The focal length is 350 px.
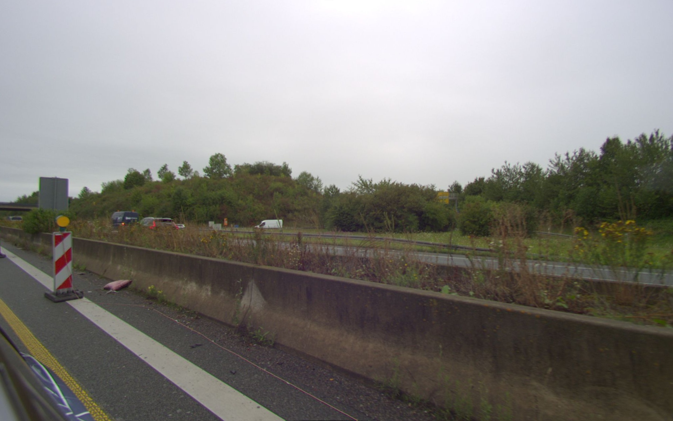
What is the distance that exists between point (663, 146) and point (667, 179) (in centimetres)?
414

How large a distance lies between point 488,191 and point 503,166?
6420mm

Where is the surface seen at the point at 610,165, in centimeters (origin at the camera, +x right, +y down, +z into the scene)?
(3578, -552, 4479)

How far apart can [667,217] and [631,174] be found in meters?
5.60

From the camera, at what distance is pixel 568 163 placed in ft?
172

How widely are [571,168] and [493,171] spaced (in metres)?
21.1

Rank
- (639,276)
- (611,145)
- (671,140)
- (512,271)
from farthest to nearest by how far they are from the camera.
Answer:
(611,145) → (671,140) → (512,271) → (639,276)

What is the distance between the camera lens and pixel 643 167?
4052cm

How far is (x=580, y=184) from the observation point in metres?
49.5

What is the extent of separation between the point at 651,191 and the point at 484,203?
19.7 metres

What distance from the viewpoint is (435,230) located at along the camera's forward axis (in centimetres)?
4308

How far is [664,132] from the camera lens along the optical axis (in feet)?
137

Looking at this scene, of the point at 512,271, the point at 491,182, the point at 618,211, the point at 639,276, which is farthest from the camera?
the point at 491,182

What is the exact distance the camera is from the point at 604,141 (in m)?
48.5

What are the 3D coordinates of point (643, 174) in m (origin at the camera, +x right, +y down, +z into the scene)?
(35.26, -3.84, 39.56)

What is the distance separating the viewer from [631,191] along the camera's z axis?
41513 mm

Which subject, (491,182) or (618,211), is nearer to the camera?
(618,211)

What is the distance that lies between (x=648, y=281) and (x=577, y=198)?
5498 cm

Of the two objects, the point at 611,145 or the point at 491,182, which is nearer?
the point at 611,145

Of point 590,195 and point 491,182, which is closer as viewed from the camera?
point 590,195

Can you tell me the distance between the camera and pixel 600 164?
1889 inches

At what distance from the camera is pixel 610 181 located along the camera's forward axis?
42.4 m

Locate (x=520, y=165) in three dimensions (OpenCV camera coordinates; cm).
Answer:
(3824, -855, 7077)
